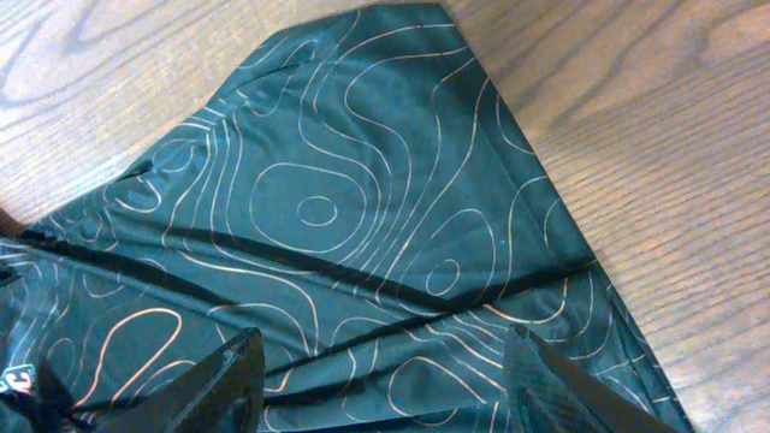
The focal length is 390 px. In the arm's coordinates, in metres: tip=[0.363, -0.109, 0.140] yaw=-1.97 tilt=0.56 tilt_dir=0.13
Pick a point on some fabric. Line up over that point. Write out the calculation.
Fabric: at (338, 217)
Going straight down, the gripper lands at: (456, 284)
Offset right in the picture ≈ -0.077 m
Offset up in the picture ≈ 0.042 m
Picture right, in the arm's axes = (cos(yaw), sin(yaw)) = (cos(-1.97), sin(-1.97)) = (-0.389, -0.921)
Picture up, in the arm's axes = (-sin(yaw), cos(yaw)) = (0.921, -0.389)
Move = offset right * picture right + offset up * picture up = -0.077 * (-0.389, -0.921) + 0.042 * (0.921, -0.389) = (0.069, 0.055) m
Goal = tip + move = (0.363, -0.109) + (0.069, 0.055) = (0.432, -0.054) m
Distance to move = sqrt(0.069^2 + 0.055^2) = 0.088 m
Already lined up (within 0.02 m)? 0.088 >= 0.02, so no
